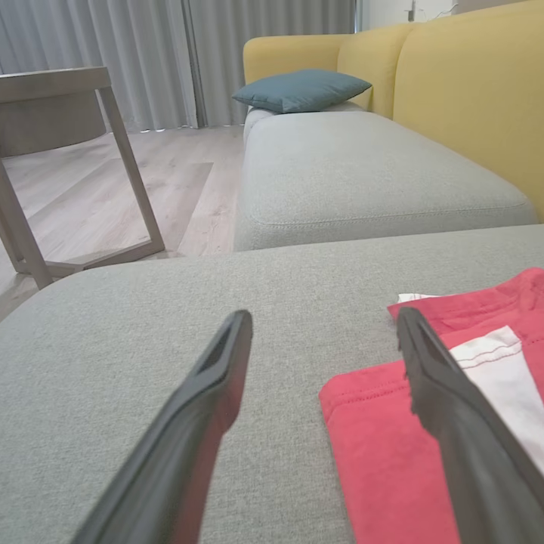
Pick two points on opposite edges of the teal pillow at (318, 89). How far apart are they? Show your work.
Physical size ≈ 63.7 cm
Endpoints: (233, 94), (368, 87)
Size in pixels = √((368 - 233)² + (94 - 87)²) = 135 px
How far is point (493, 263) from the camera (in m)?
0.384
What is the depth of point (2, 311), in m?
1.002
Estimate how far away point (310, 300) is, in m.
0.342
